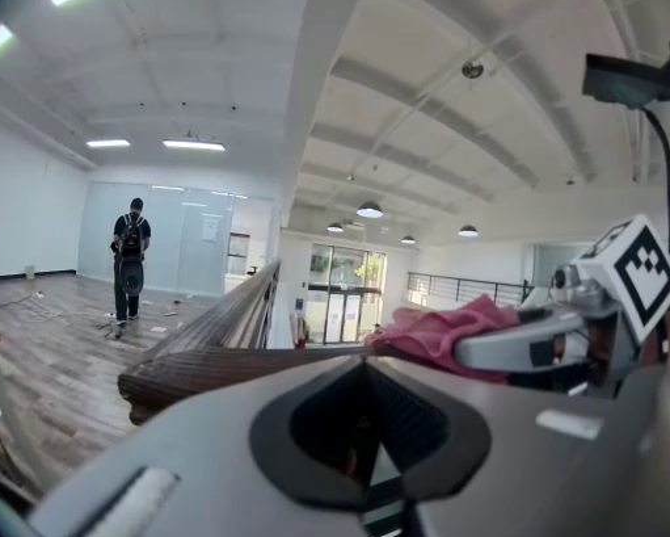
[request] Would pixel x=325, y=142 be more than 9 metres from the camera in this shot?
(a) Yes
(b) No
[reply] (b) No
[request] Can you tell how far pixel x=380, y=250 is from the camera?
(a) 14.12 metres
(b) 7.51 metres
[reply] (b) 7.51 metres
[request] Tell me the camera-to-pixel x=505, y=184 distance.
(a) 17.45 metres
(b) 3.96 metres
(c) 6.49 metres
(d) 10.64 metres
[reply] (b) 3.96 metres
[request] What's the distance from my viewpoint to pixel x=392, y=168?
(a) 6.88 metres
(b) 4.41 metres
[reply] (b) 4.41 metres
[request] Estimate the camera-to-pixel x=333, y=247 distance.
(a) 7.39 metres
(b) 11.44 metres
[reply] (a) 7.39 metres
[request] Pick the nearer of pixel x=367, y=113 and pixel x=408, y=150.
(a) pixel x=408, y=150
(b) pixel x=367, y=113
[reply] (b) pixel x=367, y=113
